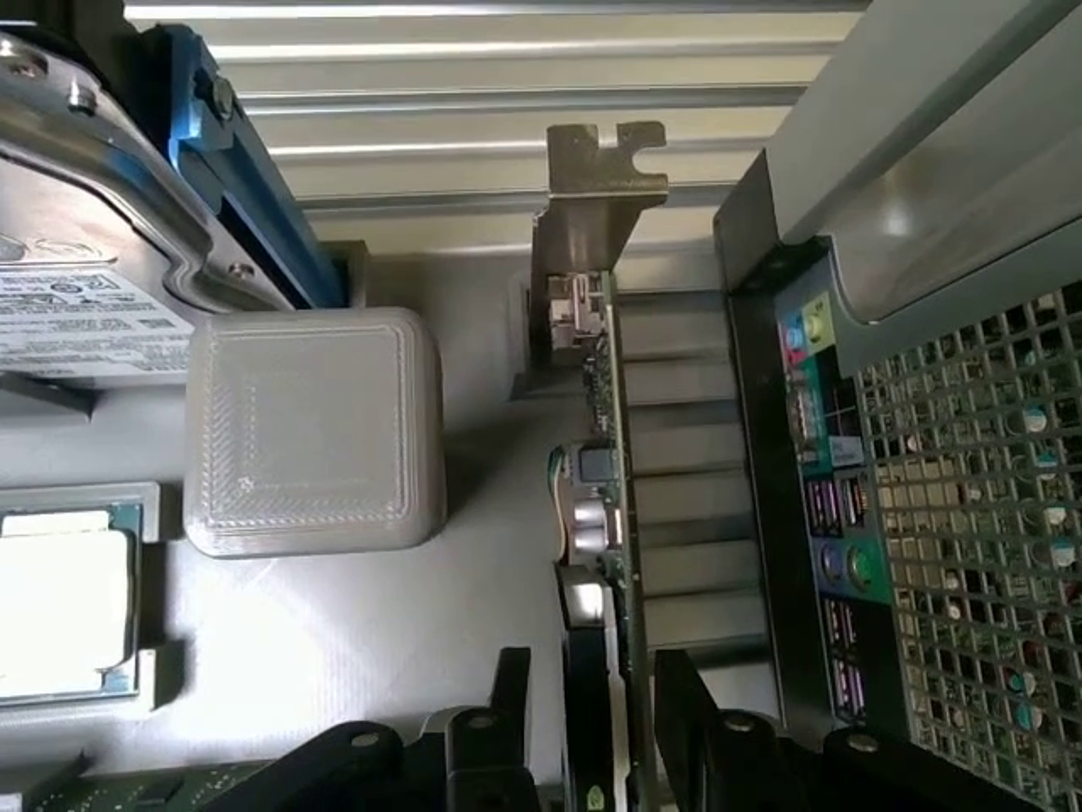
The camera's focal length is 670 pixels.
Jaw opening for the plain gray block? Round it. Tell me briefly.
Answer:
roughly 3 centimeters
How distant is the card @ (x=594, y=508) from the white label @ (x=83, y=303)? Round it. Tell me briefly.
Answer:
Looks like 11 centimeters.
